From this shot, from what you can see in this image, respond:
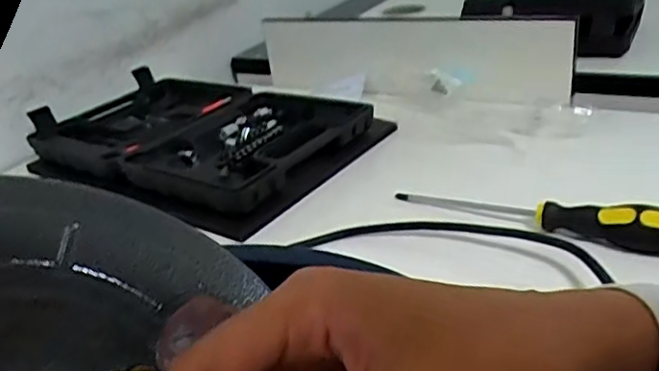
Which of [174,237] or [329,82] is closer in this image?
[174,237]

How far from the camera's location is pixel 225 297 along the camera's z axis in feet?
0.857

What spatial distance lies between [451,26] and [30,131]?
0.489 m

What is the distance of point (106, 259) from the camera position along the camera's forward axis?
0.251 m

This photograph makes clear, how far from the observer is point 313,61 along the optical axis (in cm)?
80.1

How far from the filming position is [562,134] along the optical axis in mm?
600

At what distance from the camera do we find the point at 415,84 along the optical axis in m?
0.710

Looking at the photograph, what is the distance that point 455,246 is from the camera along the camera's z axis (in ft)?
1.503

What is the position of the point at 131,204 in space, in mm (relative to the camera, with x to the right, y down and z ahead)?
(-92, 9, 283)

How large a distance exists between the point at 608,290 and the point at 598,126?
1.416ft

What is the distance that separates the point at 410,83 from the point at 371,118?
10.3 centimetres

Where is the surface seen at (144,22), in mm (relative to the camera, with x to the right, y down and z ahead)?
(-261, -230, 861)

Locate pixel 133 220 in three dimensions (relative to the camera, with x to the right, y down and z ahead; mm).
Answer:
(-89, 16, 276)

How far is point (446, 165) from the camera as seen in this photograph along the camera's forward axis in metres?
0.675

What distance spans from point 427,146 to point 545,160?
12.0cm

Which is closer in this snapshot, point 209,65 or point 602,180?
point 602,180

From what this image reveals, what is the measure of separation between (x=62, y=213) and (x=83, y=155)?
41.1cm

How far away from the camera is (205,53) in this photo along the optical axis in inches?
36.35

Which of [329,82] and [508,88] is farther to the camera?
[329,82]

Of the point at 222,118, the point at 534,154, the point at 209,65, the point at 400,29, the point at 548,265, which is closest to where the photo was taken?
the point at 548,265

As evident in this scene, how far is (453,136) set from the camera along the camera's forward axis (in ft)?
2.069

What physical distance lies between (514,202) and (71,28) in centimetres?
60.5

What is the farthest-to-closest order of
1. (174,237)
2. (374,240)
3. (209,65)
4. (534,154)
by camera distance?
(209,65) > (534,154) > (374,240) > (174,237)
